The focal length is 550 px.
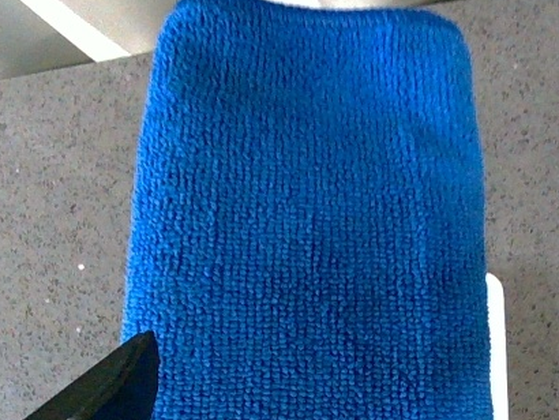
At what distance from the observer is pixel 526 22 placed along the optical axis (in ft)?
1.015

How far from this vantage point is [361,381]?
12.4cm

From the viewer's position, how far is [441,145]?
5.76 inches

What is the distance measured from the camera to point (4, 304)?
1.188ft

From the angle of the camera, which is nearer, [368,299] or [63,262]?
[368,299]

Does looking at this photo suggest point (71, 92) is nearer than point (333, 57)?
No

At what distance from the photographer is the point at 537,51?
0.301 meters

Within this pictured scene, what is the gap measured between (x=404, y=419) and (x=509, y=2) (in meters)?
0.282

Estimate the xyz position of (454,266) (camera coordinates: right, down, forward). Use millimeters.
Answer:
(44, 14, 134)

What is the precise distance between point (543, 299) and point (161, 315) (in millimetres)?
203

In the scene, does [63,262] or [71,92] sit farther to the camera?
[71,92]

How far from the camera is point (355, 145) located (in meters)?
0.146

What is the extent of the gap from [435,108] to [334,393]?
0.082 meters

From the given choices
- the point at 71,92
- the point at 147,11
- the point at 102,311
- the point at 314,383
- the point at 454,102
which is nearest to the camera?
the point at 314,383

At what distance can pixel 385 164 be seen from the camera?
0.143m

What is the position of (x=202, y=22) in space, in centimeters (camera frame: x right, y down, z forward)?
(-2.1, -5.2, 15.5)

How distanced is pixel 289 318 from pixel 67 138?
0.310 m

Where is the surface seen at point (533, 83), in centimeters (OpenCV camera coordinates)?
(14.1, -7.0, 29.6)

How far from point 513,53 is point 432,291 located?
0.228 metres

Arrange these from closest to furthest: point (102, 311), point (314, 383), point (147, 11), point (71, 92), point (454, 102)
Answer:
point (314, 383)
point (454, 102)
point (102, 311)
point (147, 11)
point (71, 92)

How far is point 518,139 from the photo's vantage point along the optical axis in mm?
288

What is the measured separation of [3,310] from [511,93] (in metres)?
0.340

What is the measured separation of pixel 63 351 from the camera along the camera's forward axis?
0.335m
